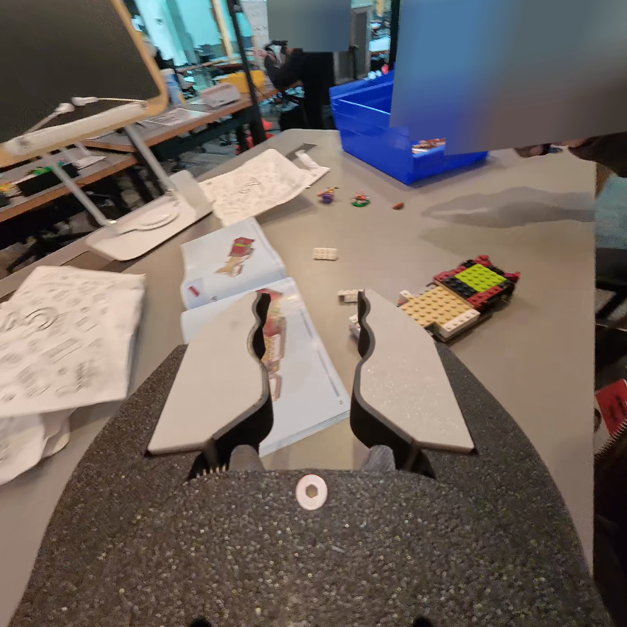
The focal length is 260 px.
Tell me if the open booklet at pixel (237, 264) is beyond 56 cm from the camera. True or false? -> False
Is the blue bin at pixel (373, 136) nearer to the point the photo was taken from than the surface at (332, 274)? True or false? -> False
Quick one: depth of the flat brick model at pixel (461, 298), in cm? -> 25.9 cm
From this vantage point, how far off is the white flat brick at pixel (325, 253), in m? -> 0.367 m
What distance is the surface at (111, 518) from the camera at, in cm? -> 4.9 cm
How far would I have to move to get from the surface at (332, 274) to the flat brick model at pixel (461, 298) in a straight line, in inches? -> 6.0 in
